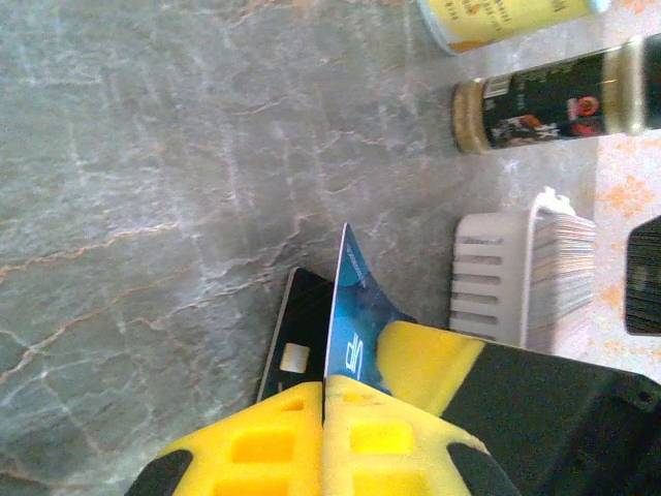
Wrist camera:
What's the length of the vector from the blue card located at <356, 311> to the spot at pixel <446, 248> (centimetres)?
Approximately 10.3 cm.
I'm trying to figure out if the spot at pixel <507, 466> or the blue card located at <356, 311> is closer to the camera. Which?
The nearer one is the spot at pixel <507, 466>.
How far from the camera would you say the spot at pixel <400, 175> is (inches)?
I'd estimate 6.8 in.
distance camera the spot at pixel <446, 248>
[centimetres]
About 21.1 cm from the camera.
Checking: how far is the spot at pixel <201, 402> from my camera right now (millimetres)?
Its depth is about 107 mm.
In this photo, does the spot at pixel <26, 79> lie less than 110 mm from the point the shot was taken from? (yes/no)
Yes.
